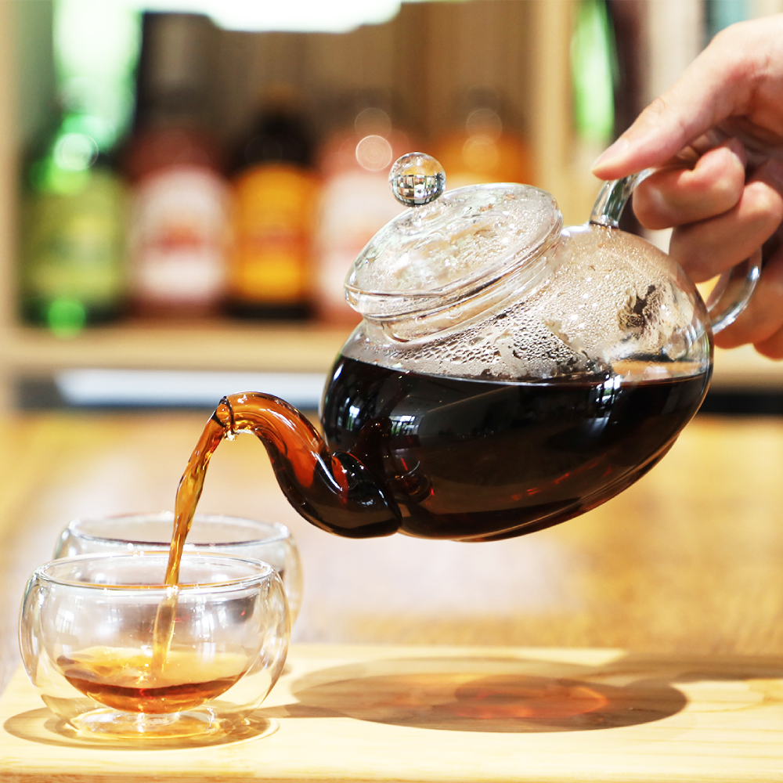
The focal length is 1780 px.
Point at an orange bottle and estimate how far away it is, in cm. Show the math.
Position in the image: (273, 217)
Edges: (267, 317), (279, 93)
Span in the image = sqrt((279 - 267)**2 + (317 - 93)**2) = 224 px
Actual span ~ 15.2 cm
Depth = focal length * actual span / span in the image = 1780 * 15.2 / 224 = 120.8 cm
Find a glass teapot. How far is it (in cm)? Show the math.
Position in the image: (495, 369)
Edges: (276, 470), (757, 259)
Span in the image = sqrt((757 - 276)**2 + (470 - 259)**2) = 525 px
Actual span ~ 17.4 cm
Depth = focal length * actual span / span in the image = 1780 * 17.4 / 525 = 59.0 cm
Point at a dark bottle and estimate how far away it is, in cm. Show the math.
Position in the image: (176, 173)
Edges: (174, 13), (176, 316)
Span in the image = sqrt((176 - 174)**2 + (316 - 13)**2) = 303 px
Actual span ~ 20.8 cm
Depth = focal length * actual span / span in the image = 1780 * 20.8 / 303 = 122.2 cm
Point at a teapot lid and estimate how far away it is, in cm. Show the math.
Position in the image: (452, 249)
Edges: (345, 294), (555, 202)
Span in the image = sqrt((555 - 345)**2 + (294 - 202)**2) = 229 px
Actual span ~ 7.5 cm
Depth = focal length * actual span / span in the image = 1780 * 7.5 / 229 = 58.3 cm
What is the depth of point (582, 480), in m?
0.59
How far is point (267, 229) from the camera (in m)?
1.18
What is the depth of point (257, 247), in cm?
118.5
